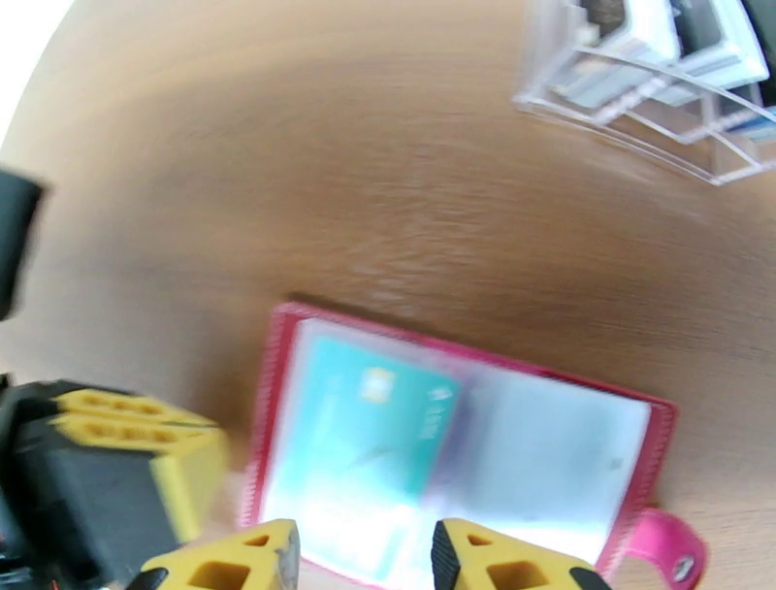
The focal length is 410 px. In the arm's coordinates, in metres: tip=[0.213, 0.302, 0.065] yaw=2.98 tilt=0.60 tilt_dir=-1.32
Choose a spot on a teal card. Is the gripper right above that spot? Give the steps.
Teal card: pixel (370, 422)
Where the gripper would land: (427, 464)
Offset right in the image ≈ -0.021 m
Offset up in the image ≈ 0.016 m
Image right, in the arm's axes = (cos(yaw), sin(yaw)) = (cos(2.98), sin(2.98)) = (-0.987, 0.161)
Image up, in the arm's axes = (-sin(yaw), cos(yaw)) = (-0.161, -0.987)
Move = offset right × image right + offset up × image up = -0.021 × (-0.987, 0.161) + 0.016 × (-0.161, -0.987) = (0.018, -0.019) m
Goal = tip + move = (0.213, 0.302) + (0.018, -0.019) = (0.231, 0.283) m
Length of the move = √(0.018² + (-0.019)²) = 0.026 m
Lined up (within 0.02 m)? 0.026 ≥ 0.02, so no
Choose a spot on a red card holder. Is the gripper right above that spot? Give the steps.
Red card holder: pixel (648, 533)
Where the gripper would land: (427, 464)
Offset right in the image ≈ 0.092 m
Offset up in the image ≈ -0.034 m
Image right, in the arm's axes = (cos(yaw), sin(yaw)) = (cos(2.98), sin(2.98)) = (-0.987, 0.161)
Image up, in the arm's axes = (-sin(yaw), cos(yaw)) = (-0.161, -0.987)
Move = offset right × image right + offset up × image up = 0.092 × (-0.987, 0.161) + (-0.034) × (-0.161, -0.987) = (-0.085, 0.048) m
Goal = tip + move = (0.213, 0.302) + (-0.085, 0.048) = (0.128, 0.350) m
Length of the move = √((-0.085)² + 0.048²) = 0.098 m
Lined up (within 0.02 m)? 0.098 ≥ 0.02, so no
